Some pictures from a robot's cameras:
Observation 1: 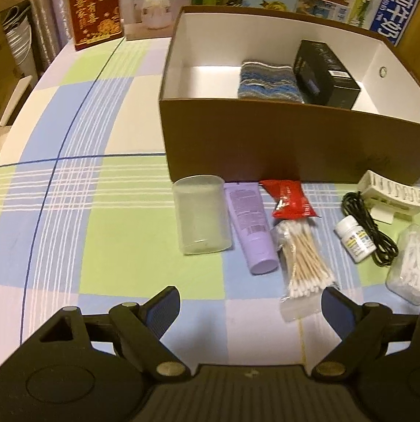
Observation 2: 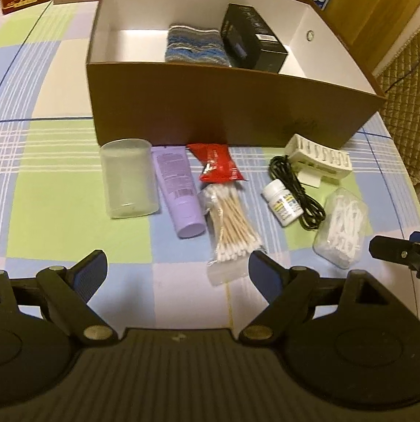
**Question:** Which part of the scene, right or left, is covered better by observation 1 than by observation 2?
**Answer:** left

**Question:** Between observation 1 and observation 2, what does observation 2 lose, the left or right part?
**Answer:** left

